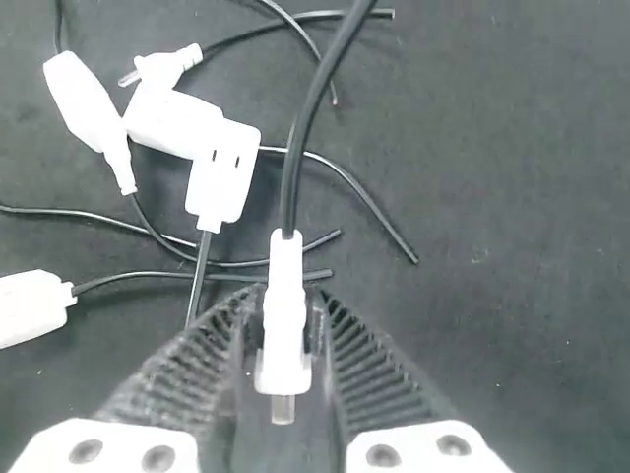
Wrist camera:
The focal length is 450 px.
How far off is the point at (326, 27) from whoever took this picture (mm)? Leave out the unit.
=> 279
what is distance of the slotted socket at pixel (221, 177) to the camera
Measure in mm. Leave out the unit.
=> 221
Estimate the camera's range to the held plug at pixel (281, 286). Measure in mm. Leave out the unit.
=> 121
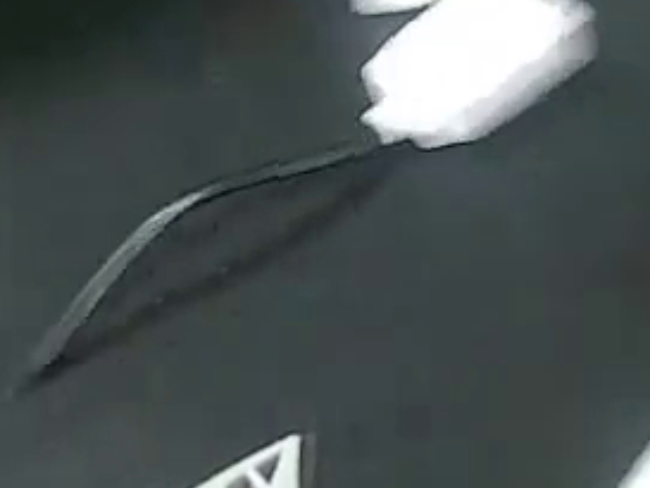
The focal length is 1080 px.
How far off is the point at (20, 410) from whoever took this picture (mm)? Leave out the unit.
=> 276
what is distance of the point at (560, 298) to the camera
Measure in mm. Leave out the unit.
=> 257
Estimate the camera's range to the point at (89, 258). Measure in mm. Leave out the unit.
=> 291
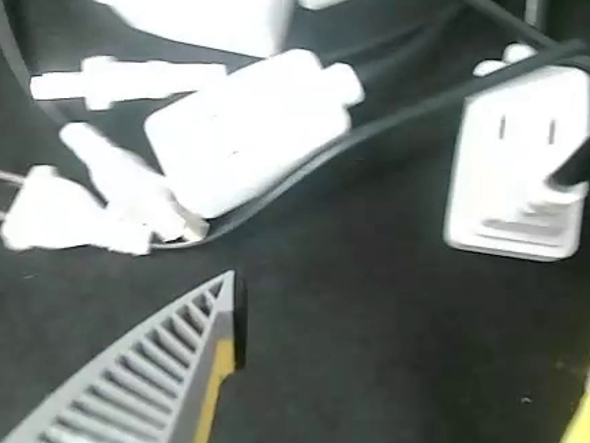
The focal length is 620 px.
How far off is the point at (401, 348) from whoever took this picture (mm)? Leave out the unit.
=> 172
what is distance of the loose plug at pixel (56, 213) to the camera
Measure in mm. Leave out the unit.
=> 178
Estimate the camera's range to the point at (374, 349). Measure in mm. Leave out the unit.
=> 173
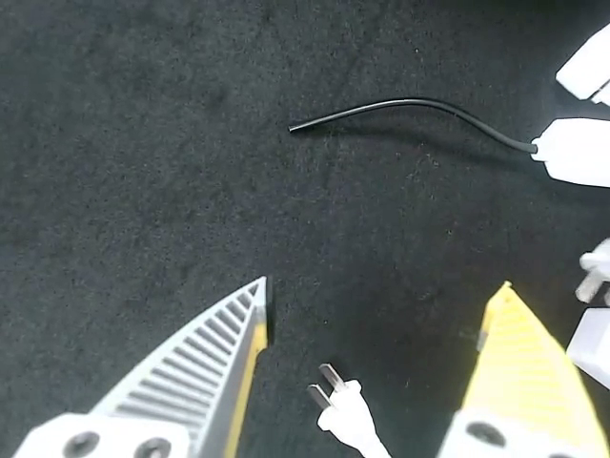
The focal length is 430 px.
How far off is the loose plug at pixel (345, 411) from whoever took this picture (mm)? Leave out the unit.
=> 184
what is distance of the point at (268, 131) to the camera
Measure in mm. Leave out the unit.
=> 214
Estimate the camera's range to the point at (411, 316). Measure in mm. Leave out the unit.
=> 205
